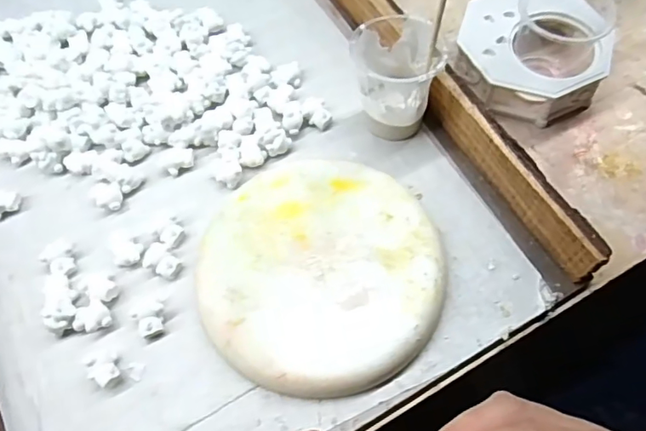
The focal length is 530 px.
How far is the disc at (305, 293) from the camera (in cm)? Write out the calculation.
Opposite edges: (195, 278), (445, 278)
Actual size ≈ 16.9 cm
Size in the image = 445 − 195 = 250 px
Distance = focal length × actual size / size in the image = 530 × 16.9 / 250 = 35.8 cm
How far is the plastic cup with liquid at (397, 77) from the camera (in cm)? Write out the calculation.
Opposite edges: (397, 14), (397, 141)
Actual size ≈ 9.4 cm
Size in the image = 141 − 14 = 127 px
Distance = focal length × actual size / size in the image = 530 × 9.4 / 127 = 39.2 cm
